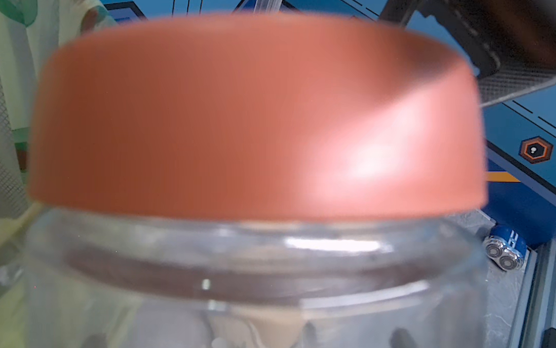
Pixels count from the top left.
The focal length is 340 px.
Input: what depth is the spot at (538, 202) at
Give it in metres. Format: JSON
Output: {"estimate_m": 0.662}
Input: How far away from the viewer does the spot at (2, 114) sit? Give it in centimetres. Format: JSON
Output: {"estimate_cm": 21.0}
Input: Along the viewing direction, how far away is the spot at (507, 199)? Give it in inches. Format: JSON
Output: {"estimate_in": 27.1}
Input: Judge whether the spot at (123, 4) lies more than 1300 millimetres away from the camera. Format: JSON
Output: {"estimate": false}
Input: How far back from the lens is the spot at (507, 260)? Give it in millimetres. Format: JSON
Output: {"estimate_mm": 558}
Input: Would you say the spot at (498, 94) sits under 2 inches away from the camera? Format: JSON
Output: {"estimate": false}
